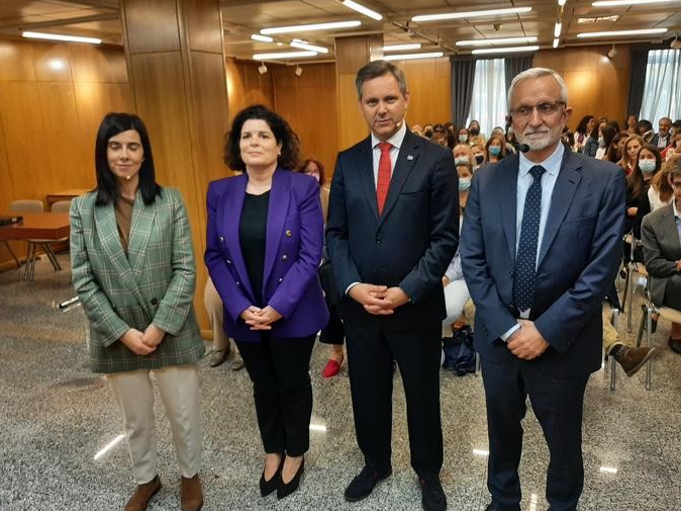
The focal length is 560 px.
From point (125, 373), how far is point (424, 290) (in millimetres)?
1364

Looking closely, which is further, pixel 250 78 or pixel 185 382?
pixel 250 78

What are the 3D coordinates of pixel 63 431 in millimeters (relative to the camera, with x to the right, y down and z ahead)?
(-1704, 1081, 3414)

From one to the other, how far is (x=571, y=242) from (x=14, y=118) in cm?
805

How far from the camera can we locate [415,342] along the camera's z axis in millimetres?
2396

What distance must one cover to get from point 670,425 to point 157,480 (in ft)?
9.42

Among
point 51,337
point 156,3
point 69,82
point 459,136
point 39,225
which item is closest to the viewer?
point 156,3

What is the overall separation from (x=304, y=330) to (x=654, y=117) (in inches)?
591

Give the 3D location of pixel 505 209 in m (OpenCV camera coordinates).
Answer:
(0.61, -0.17, 2.06)

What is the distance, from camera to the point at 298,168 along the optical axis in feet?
8.55

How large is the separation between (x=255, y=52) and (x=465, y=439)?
36.6ft

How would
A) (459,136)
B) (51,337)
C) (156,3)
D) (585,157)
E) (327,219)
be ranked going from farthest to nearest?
(459,136) → (51,337) → (156,3) → (327,219) → (585,157)

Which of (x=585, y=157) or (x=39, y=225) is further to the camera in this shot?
(x=39, y=225)

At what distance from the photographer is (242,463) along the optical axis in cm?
298

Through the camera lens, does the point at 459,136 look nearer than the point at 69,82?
No

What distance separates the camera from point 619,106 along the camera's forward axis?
567 inches

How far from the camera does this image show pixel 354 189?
2.33 metres

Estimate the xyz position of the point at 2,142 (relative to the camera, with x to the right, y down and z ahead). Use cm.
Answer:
(-456, -153, 755)

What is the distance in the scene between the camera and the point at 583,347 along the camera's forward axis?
2034 millimetres

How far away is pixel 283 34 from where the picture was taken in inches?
376

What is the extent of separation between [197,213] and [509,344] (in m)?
3.07

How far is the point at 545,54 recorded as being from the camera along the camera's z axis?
48.0 feet

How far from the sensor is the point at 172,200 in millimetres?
2457
